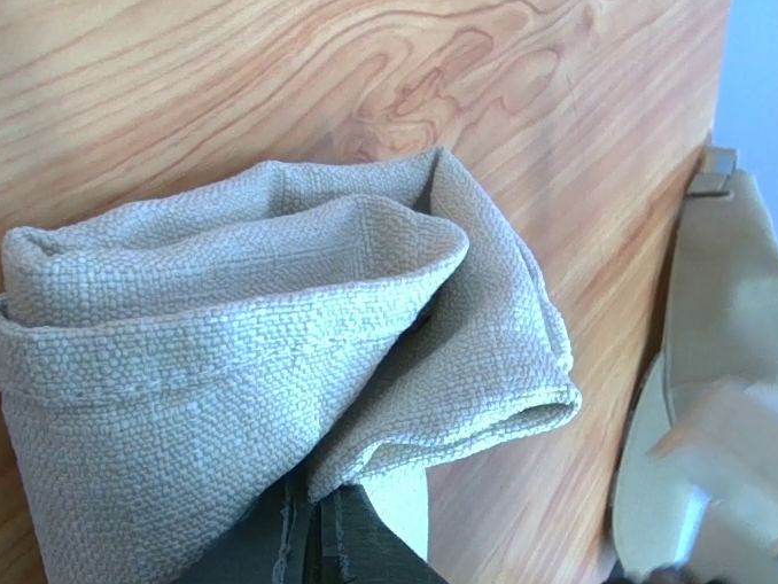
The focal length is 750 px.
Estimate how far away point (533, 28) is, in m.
0.22
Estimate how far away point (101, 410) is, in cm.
9.9
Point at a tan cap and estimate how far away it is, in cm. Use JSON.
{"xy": [753, 318], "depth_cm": 41.1}
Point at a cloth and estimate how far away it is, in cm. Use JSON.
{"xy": [294, 314], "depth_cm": 10.8}
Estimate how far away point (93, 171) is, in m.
0.11
